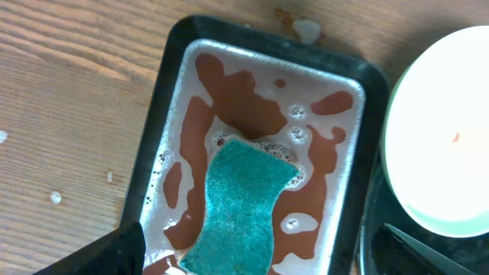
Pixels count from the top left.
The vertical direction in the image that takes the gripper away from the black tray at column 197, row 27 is down.
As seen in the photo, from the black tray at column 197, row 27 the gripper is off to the right.
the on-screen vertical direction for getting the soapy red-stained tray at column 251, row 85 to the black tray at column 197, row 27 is up
